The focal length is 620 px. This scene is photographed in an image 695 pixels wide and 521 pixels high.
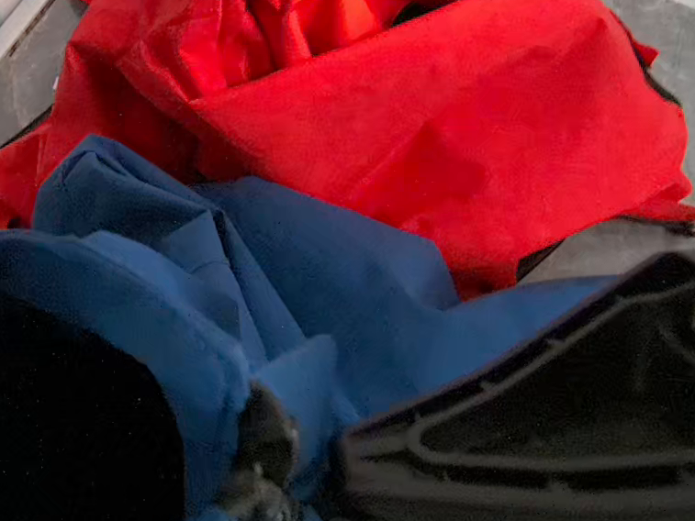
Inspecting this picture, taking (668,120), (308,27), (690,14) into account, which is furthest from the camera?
(690,14)

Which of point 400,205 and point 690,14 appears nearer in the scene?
point 400,205

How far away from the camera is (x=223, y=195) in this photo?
1.132ft

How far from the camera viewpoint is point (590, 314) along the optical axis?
0.13m

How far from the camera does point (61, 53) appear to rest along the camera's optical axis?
480mm

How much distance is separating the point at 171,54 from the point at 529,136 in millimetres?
227

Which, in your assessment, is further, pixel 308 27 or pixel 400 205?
pixel 400 205

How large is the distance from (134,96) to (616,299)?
294mm

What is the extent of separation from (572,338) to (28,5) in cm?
55.7

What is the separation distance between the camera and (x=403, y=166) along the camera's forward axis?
40.7 cm

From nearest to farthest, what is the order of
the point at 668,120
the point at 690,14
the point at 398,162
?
1. the point at 398,162
2. the point at 668,120
3. the point at 690,14

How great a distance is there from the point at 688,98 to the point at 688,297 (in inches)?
22.12

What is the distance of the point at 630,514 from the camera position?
0.10 m

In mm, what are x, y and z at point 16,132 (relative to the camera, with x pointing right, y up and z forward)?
(-261, 97, 441)

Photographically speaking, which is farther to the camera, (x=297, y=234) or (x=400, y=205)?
(x=400, y=205)

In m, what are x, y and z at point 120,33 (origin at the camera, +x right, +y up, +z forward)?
(-0.122, 0.117, 0.313)

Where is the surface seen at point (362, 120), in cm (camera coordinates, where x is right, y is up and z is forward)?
(0.5, 7.4, 36.0)

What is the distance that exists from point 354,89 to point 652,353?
24.2 cm

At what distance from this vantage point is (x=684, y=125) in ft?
1.64

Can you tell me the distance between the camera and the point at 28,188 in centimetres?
38.2

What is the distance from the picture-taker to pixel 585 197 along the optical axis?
0.44 m

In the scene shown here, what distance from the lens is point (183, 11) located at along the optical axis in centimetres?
29.6

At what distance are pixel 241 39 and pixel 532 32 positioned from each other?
0.17 metres
